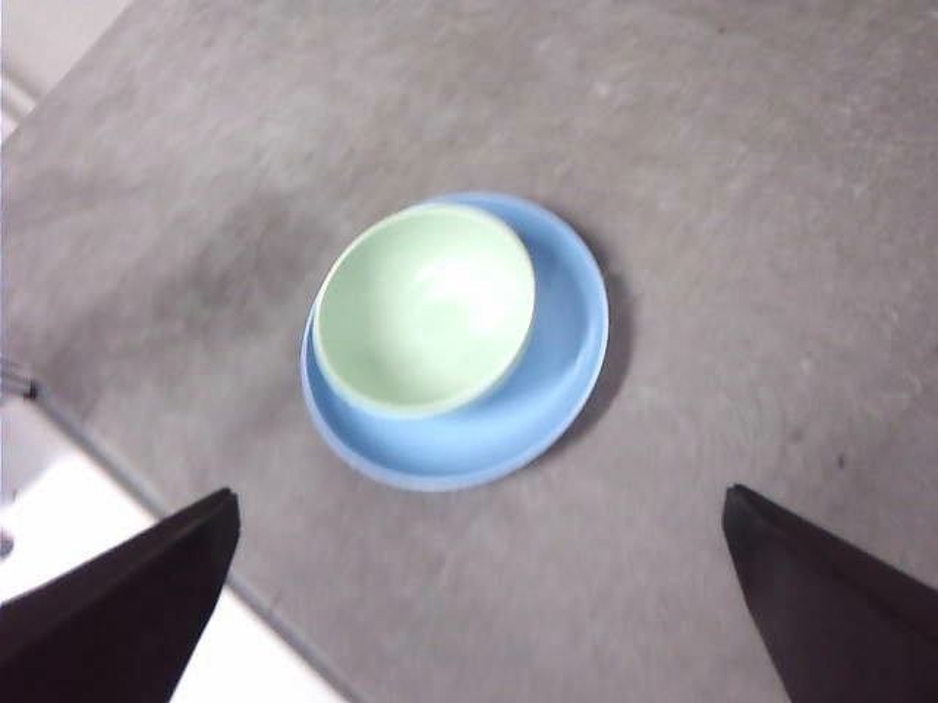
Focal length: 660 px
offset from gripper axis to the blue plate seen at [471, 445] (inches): left: 0.2, then down: 4.9
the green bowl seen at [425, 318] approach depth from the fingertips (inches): 12.0
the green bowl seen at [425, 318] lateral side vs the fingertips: left
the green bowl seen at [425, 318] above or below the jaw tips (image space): above
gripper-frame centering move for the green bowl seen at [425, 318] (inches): left: 1.4, then down: 2.6
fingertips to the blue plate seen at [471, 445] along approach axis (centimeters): 24.2
